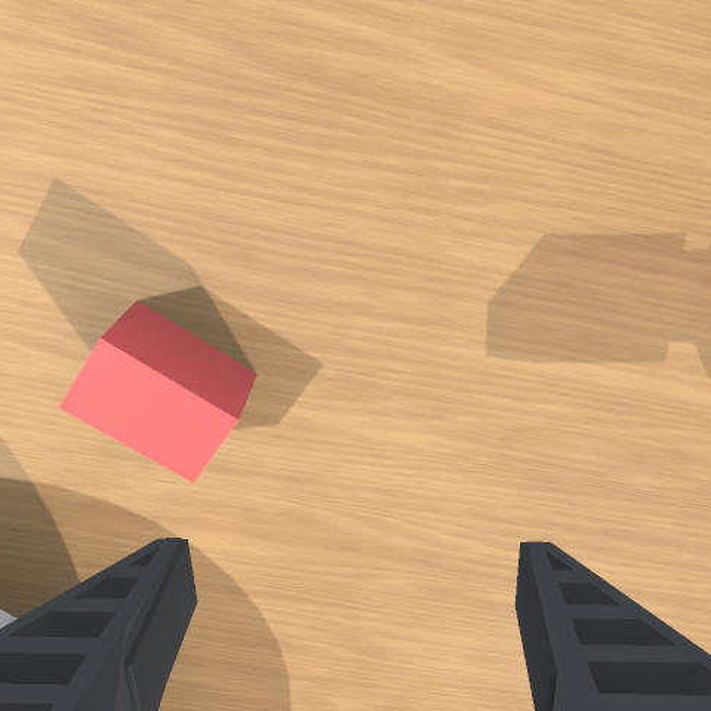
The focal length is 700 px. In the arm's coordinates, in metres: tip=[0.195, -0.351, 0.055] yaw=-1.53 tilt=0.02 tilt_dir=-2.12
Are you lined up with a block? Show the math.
Block: pixel (160, 391)
Spot straight below the gripper: (369, 366)
Error right in the image ≈ -0.054 m
Error up in the image ≈ 0.007 m (measured in the arm's xy plane; from this camera angle, the point appears below the landing spot)
Image right, in the arm's axes = (cos(yaw), sin(yaw)) = (cos(-1.53), sin(-1.53)) = (0.041, -0.999)
Image up, in the arm's axes = (-sin(yaw), cos(yaw)) = (0.999, 0.041)
Move = error right * image right + error up * image up = -0.054 * (0.041, -0.999) + 0.007 * (0.999, 0.041) = (0.005, 0.054) m
Target = tip + move = (0.195, -0.351) + (0.005, 0.054) = (0.200, -0.297) m
Distance to move = sqrt(0.005^2 + 0.054^2) = 0.054 m
Lined up (within 0.02 m)? 0.054 >= 0.02, so no
